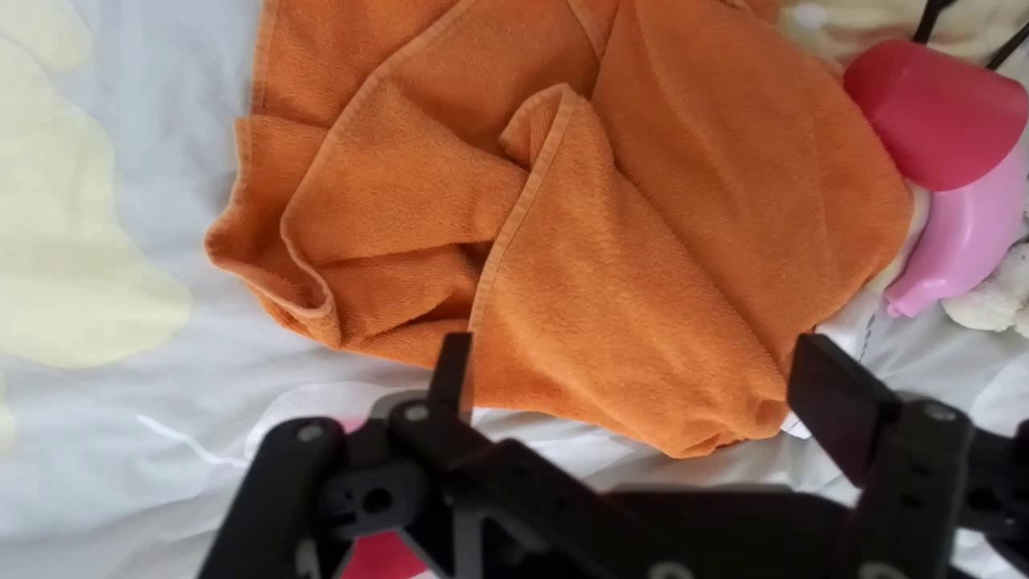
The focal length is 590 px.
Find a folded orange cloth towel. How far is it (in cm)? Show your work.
Location: (563, 234)
Opposite edges: (251, 110), (883, 269)
Span in pixels = √((883 - 251)² + (269 - 110)²) = 652 px
True span ≈ 39.1 cm
Depth = focal length × true span / span in pixels = 590 × 39.1 / 652 = 35.4 cm
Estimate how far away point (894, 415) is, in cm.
12.2
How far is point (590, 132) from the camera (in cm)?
33.0
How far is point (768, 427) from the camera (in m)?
0.372
